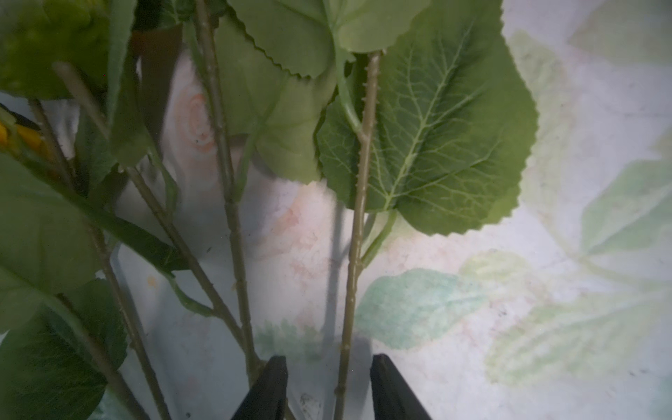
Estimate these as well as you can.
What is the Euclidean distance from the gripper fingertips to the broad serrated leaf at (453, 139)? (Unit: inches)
3.5
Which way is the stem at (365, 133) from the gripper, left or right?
right
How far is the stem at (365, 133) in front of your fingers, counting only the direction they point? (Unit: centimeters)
1.9
